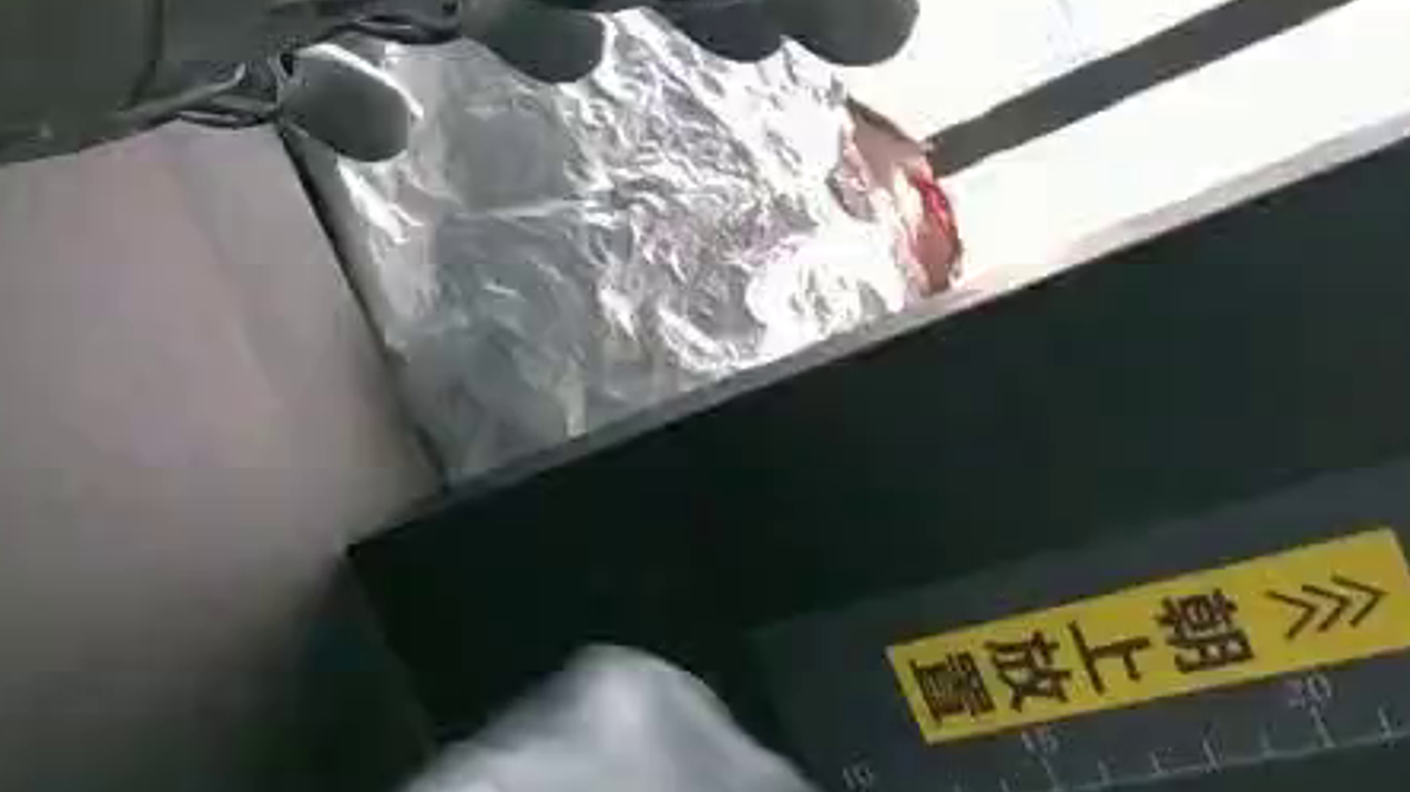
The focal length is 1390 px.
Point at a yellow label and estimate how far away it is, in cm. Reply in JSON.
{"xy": [1319, 605], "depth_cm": 21.8}
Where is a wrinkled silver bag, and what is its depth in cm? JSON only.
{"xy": [615, 240], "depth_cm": 38.4}
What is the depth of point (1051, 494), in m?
0.23
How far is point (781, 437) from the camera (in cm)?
25.6
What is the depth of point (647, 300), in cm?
38.0
